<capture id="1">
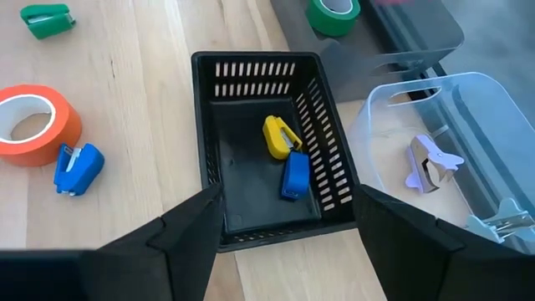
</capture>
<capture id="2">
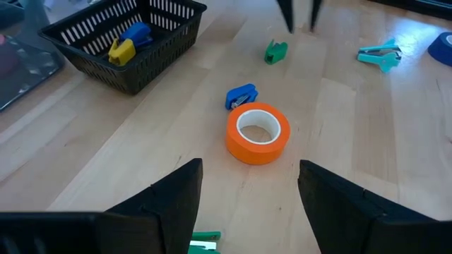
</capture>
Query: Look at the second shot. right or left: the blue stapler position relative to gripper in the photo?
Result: Right.
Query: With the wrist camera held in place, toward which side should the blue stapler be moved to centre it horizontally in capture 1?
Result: Right.
